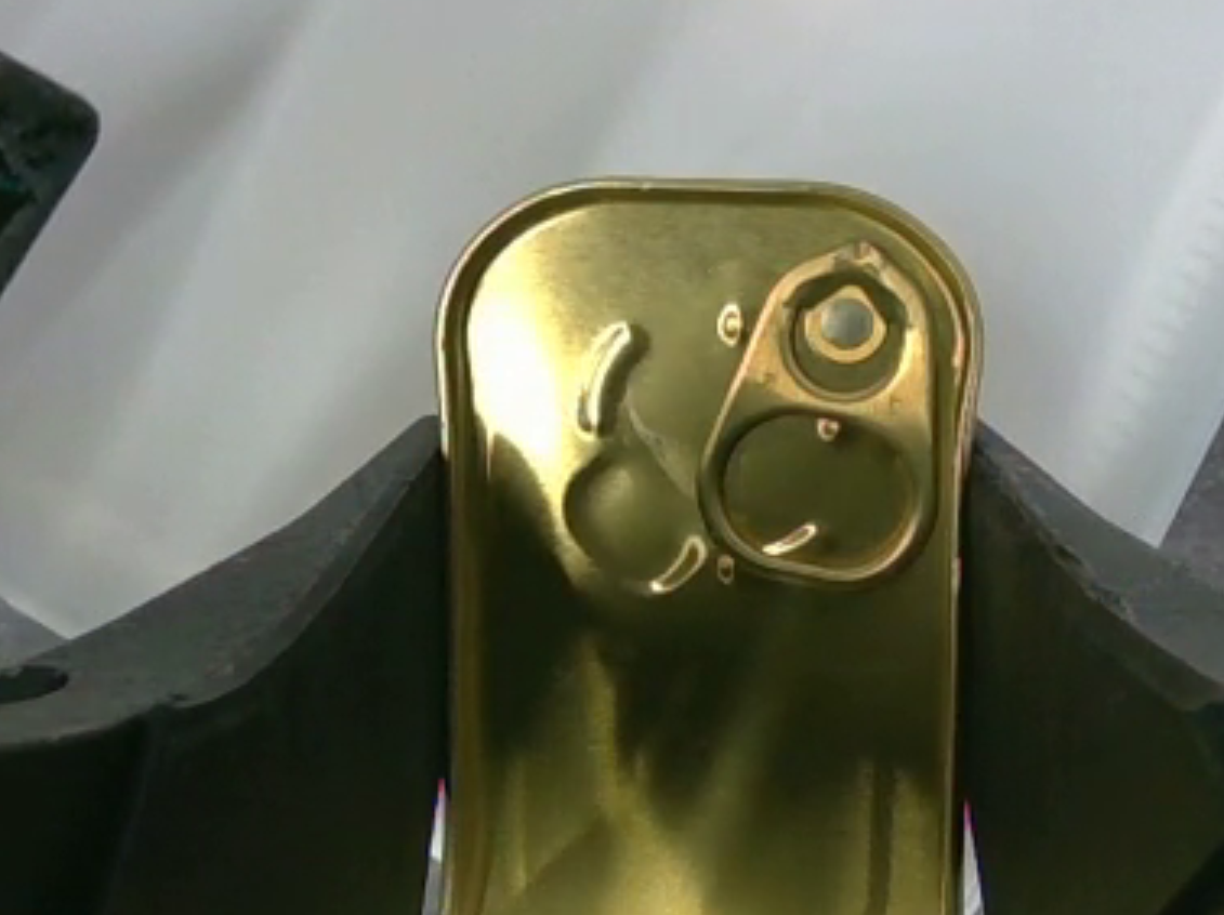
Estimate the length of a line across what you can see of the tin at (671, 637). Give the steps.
Actual span ≈ 5.0 cm
Edges: (451, 634), (954, 641)
Span in pixels = √((954 − 451)² + (641 − 634)²) = 503 px
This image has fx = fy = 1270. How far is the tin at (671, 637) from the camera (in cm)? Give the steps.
Distance = focal length × actual span ÷ span in pixels = 1270 × 5.0 ÷ 503 = 12.6 cm
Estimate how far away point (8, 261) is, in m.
0.120
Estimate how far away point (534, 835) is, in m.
0.125
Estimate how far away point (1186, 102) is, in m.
0.188
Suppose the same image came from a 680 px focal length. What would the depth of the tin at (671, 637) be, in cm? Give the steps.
Distance = focal length × actual span ÷ span in pixels = 680 × 5.0 ÷ 503 = 6.8 cm
